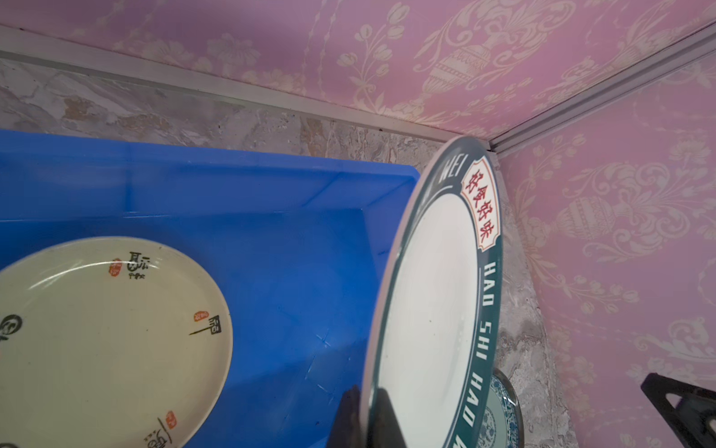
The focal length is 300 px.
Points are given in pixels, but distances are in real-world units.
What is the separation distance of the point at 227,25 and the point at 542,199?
2.150ft

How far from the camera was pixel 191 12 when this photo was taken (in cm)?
27.4

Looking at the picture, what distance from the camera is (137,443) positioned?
0.205 metres

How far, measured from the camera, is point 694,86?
47.5cm

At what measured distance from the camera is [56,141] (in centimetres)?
16.1

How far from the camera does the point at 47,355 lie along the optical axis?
19.6 cm

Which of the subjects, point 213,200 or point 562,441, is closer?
point 213,200

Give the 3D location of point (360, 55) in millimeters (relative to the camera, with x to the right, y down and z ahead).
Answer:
(4, -186, 364)

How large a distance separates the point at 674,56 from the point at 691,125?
0.351 ft

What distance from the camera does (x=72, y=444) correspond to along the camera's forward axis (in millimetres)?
190

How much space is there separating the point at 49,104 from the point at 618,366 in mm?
875

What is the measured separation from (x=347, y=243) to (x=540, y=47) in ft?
1.216

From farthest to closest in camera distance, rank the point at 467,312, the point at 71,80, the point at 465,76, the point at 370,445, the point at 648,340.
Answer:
the point at 648,340 → the point at 465,76 → the point at 71,80 → the point at 467,312 → the point at 370,445

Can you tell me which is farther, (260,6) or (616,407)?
(616,407)

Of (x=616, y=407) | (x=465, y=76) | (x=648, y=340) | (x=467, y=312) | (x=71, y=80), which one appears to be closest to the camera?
(x=467, y=312)

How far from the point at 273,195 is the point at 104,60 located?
0.188 metres

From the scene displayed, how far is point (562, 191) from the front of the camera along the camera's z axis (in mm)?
626

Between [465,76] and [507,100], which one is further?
[507,100]

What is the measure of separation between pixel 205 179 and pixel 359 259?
195mm

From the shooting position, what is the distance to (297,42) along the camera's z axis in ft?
1.072

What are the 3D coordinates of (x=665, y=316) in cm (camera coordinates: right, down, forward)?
(53.9, 15.2, 50.9)

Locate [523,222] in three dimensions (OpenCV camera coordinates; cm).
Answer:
(38.2, -0.2, 68.8)

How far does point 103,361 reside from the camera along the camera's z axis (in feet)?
0.690
